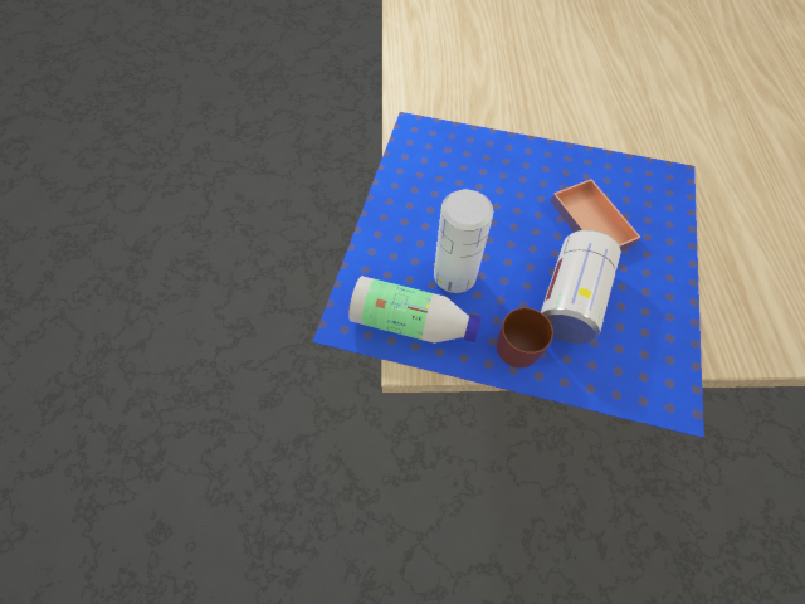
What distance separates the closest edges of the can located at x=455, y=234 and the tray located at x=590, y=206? 14.8 centimetres
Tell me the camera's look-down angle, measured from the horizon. 61°
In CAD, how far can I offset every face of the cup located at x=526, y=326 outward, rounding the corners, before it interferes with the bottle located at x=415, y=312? 2.3 centimetres
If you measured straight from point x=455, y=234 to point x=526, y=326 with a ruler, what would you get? 15.1 centimetres
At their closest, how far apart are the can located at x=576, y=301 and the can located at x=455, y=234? 8.3 centimetres
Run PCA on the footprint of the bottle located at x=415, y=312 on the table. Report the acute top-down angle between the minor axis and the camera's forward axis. 16°
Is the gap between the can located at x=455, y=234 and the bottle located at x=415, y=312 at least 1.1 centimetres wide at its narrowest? Yes
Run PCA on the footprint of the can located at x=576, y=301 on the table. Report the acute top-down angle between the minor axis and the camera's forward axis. 67°
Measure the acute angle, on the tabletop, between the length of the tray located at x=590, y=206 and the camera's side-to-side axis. 65°
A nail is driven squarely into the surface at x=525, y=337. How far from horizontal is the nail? 90°
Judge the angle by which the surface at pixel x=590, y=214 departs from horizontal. 0°
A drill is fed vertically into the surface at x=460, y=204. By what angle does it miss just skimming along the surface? 90°
